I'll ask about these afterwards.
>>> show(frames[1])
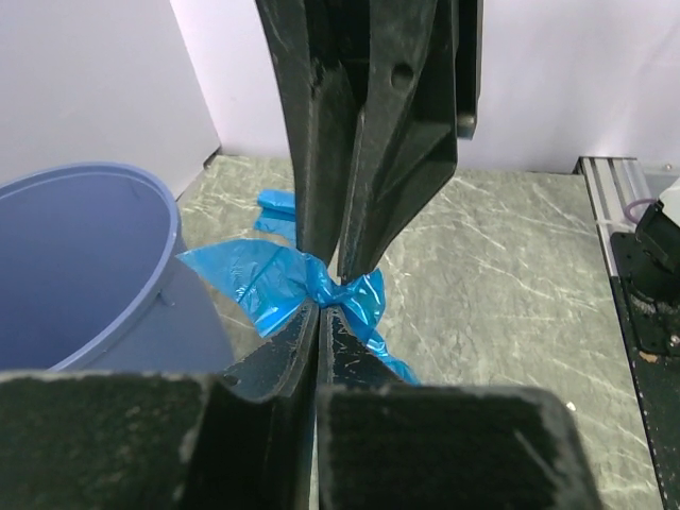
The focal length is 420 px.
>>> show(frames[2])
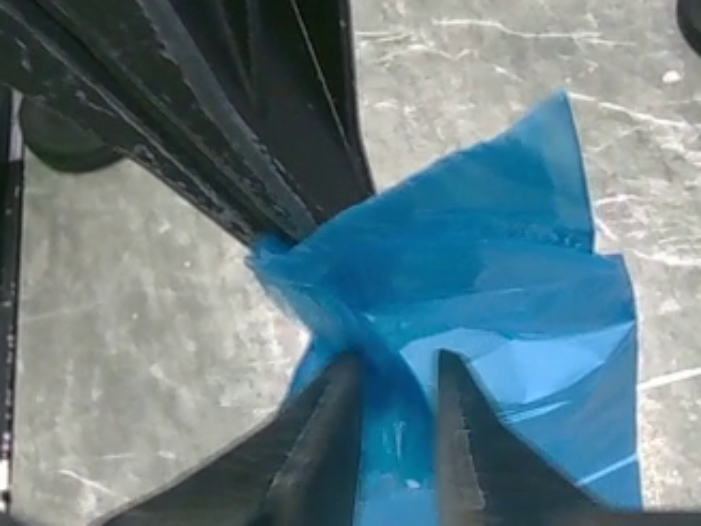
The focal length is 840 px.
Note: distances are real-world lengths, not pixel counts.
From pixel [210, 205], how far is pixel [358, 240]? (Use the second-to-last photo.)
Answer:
26.4 inches
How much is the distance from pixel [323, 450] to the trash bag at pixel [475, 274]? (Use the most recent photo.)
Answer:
2.0 inches
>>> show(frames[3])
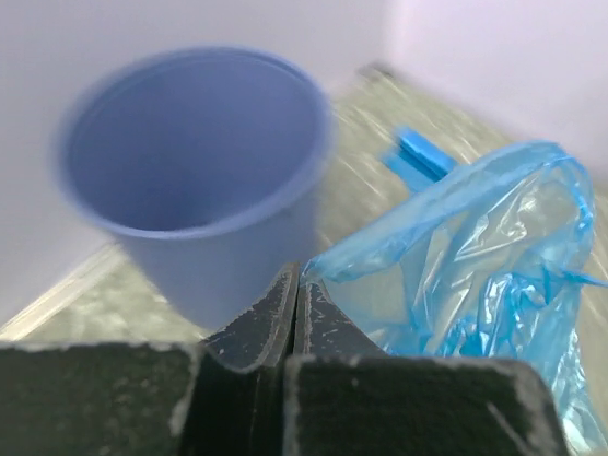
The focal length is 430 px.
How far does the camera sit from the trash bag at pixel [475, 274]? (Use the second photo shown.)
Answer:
5.6 inches
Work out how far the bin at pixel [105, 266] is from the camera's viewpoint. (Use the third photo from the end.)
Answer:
18.5 inches
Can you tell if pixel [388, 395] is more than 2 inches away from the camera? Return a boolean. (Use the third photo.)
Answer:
false
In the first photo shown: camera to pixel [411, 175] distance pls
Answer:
6.9 inches
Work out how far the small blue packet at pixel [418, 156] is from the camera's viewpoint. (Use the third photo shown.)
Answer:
27.9 inches
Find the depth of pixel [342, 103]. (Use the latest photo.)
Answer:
32.2 inches
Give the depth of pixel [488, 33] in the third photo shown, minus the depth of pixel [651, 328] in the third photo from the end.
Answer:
7.1 inches
